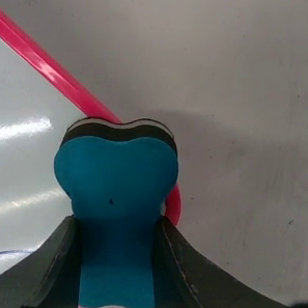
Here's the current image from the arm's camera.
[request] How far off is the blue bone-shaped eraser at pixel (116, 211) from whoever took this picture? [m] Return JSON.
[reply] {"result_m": 0.14}
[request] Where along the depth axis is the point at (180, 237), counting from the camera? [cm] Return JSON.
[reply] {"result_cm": 12}
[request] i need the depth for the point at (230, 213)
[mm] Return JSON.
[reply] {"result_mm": 184}
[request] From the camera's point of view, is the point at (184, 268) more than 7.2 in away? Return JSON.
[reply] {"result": false}
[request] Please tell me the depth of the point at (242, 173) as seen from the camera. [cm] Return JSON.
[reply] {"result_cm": 18}
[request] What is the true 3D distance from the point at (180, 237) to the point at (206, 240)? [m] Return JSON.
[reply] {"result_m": 0.07}
